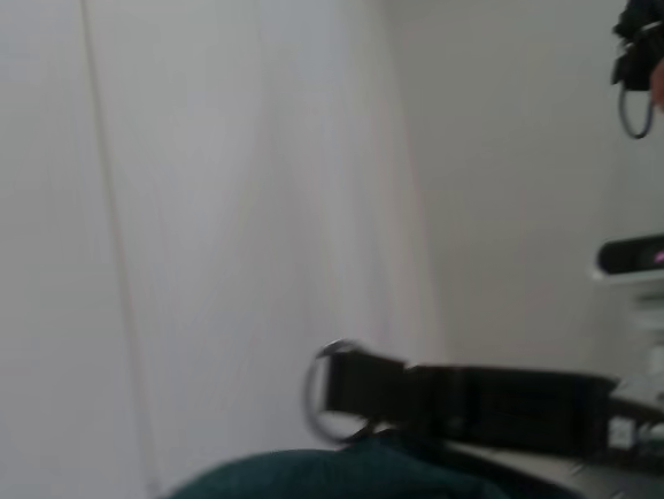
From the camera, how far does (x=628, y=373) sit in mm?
1446

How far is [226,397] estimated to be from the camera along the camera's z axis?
27.73 inches

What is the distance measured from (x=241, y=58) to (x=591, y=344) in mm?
980

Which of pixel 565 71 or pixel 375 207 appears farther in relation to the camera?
pixel 565 71

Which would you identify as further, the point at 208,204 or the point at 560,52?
the point at 560,52

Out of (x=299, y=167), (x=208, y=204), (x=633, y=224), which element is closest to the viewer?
(x=208, y=204)

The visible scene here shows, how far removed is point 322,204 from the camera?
1.035 m

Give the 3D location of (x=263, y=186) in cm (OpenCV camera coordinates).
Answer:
(-8.5, -7.8, 86.9)

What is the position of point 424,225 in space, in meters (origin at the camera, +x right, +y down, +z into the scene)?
(0.208, -0.053, 1.574)

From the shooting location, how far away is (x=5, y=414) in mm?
462

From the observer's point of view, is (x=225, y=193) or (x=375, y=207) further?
(x=375, y=207)

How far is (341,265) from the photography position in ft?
3.483

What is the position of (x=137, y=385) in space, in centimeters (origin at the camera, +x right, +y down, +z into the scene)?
(-16.2, 11.4, 58.6)

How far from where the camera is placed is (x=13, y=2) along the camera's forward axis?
539 millimetres

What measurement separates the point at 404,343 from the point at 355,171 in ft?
1.074

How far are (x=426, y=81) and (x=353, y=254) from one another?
64.2 centimetres

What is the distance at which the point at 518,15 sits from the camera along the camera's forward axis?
1544 mm

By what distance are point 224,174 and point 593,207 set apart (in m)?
0.968

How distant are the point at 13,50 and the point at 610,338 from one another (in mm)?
1281

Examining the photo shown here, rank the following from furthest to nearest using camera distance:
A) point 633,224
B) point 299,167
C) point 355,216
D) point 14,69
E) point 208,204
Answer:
point 633,224
point 355,216
point 299,167
point 208,204
point 14,69

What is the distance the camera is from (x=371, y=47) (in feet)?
4.740

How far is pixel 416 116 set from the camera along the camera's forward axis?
1.597 metres

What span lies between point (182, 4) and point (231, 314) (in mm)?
345
